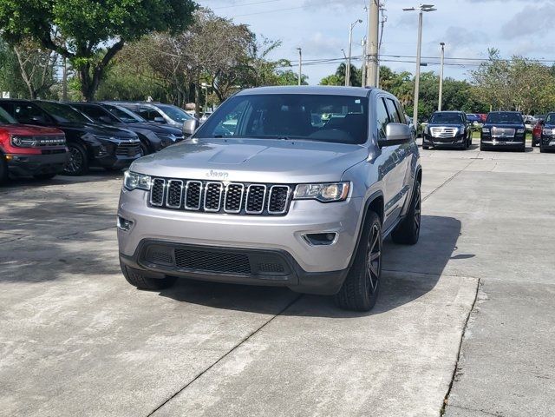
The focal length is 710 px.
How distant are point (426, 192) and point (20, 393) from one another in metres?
11.1

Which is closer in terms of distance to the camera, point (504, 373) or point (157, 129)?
point (504, 373)

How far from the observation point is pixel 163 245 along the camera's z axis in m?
5.05

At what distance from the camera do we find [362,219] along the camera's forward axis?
5.20m

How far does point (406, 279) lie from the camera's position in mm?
6609

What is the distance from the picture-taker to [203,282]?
623cm

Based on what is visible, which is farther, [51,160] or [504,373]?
[51,160]

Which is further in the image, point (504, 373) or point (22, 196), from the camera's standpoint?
point (22, 196)

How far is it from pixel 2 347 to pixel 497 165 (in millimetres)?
18877

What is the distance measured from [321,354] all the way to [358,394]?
650 mm

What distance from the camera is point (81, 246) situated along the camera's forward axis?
7766 millimetres

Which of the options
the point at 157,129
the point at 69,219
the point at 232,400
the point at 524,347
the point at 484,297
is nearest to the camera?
the point at 232,400

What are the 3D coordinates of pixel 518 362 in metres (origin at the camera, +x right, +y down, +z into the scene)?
(1.53, 0.98, 4.51)

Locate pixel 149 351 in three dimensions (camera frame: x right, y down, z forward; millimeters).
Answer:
(-824, 919, 4570)

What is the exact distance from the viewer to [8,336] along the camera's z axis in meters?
4.81

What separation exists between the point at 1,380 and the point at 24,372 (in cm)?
15

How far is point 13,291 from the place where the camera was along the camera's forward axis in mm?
5891

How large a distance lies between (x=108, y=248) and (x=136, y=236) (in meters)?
2.61

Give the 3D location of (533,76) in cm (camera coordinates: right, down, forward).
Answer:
(2238, -1147, 6197)

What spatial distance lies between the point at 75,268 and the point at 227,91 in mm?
45806

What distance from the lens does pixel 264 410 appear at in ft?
12.3

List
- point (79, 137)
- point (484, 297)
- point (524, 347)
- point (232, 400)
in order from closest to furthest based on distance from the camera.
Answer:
1. point (232, 400)
2. point (524, 347)
3. point (484, 297)
4. point (79, 137)

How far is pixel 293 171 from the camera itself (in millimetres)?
4902
